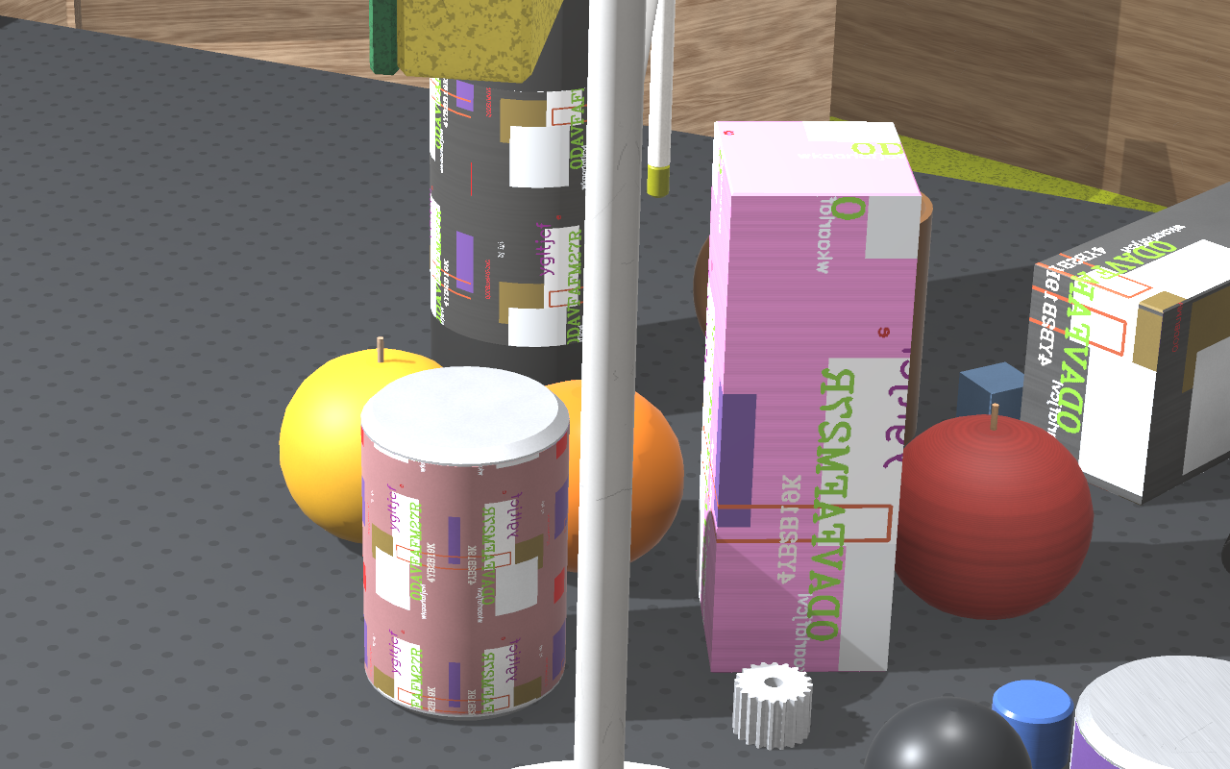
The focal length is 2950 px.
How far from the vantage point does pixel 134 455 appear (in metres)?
1.244

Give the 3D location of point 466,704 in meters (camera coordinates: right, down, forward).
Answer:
(-0.053, 0.114, 1.054)

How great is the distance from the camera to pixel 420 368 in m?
1.157

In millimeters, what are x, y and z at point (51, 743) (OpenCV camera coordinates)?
(-199, 127, 1042)

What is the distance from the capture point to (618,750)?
92.5 cm

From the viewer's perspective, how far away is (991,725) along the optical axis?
966 millimetres

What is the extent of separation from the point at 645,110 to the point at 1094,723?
2.019 meters

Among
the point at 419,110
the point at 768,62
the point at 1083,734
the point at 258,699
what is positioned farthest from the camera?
the point at 768,62

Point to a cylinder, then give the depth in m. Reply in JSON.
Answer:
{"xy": [1038, 719], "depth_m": 1.027}

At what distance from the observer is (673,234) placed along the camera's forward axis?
4.838 ft

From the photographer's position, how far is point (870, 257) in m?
1.024

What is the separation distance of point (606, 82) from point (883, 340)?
0.244 metres

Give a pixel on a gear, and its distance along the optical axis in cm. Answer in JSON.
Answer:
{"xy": [772, 706], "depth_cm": 104.1}

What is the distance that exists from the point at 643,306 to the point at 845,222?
38.2 cm

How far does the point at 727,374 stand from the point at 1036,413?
9.87 inches

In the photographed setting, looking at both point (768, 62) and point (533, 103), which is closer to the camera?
point (533, 103)

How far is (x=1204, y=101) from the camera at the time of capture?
377.7cm

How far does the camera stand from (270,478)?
1228 mm

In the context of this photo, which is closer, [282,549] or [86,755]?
[86,755]
